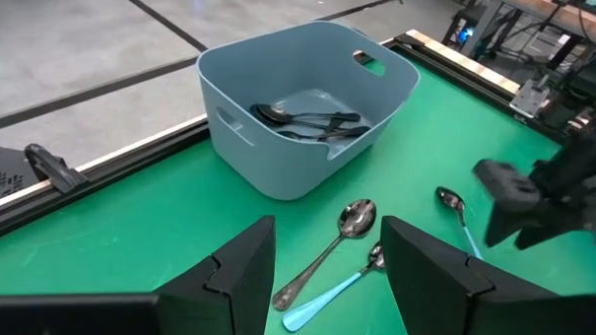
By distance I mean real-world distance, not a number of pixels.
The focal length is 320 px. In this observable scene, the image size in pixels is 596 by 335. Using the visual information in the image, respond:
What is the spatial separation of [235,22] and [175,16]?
0.436 metres

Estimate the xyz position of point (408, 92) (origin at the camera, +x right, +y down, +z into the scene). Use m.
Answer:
(0.154, -0.105, 0.447)

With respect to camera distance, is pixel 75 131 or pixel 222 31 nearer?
pixel 75 131

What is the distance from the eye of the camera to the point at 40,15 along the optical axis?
2.031 meters

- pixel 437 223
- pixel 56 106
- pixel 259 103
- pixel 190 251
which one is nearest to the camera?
pixel 190 251

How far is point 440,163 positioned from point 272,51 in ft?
1.007

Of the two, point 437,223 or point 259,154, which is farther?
point 437,223

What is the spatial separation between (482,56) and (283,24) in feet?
5.190

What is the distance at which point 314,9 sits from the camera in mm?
2940

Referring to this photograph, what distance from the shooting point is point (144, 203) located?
1.135 feet

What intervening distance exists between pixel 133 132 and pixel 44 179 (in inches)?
50.54

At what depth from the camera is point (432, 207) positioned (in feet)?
1.418

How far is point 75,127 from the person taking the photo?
146.6 centimetres

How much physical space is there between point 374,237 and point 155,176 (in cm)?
26.8

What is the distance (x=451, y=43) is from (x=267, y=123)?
252.9 cm

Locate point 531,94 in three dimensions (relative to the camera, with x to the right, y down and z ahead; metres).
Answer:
(0.514, -0.162, 0.697)

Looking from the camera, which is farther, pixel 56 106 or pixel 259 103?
pixel 56 106

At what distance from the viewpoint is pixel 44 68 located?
1702mm

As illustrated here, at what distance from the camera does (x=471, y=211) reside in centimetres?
44.1

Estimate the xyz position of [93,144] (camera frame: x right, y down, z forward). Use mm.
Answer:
(-912, -103, 1415)

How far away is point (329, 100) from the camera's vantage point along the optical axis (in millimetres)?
535

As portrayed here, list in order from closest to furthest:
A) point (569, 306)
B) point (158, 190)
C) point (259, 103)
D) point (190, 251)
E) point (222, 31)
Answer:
point (569, 306) → point (190, 251) → point (158, 190) → point (259, 103) → point (222, 31)

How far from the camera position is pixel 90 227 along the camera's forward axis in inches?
12.42
